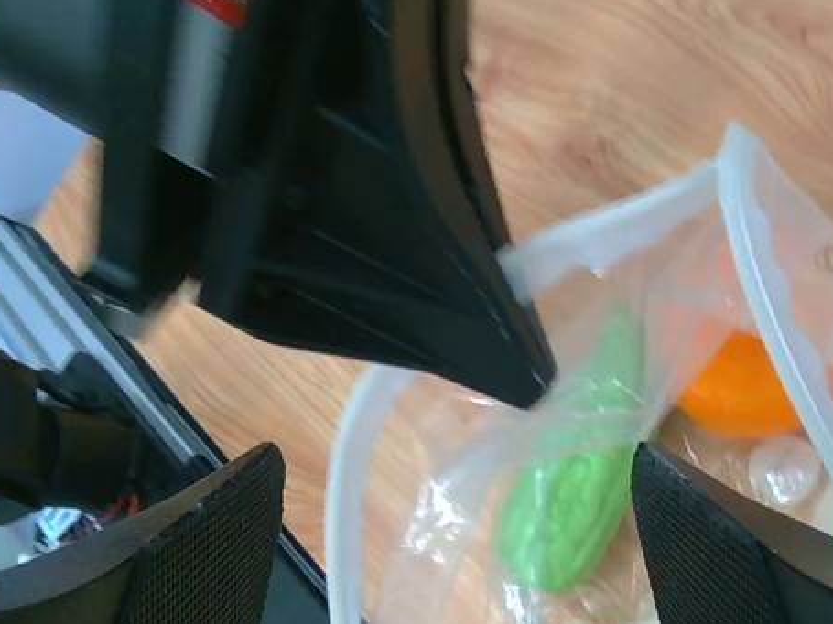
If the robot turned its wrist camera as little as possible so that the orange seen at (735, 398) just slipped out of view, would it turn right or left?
Left
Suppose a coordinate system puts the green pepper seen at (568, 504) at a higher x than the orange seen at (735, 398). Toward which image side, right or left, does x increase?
Left
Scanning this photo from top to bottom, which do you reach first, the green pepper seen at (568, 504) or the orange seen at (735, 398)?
The orange
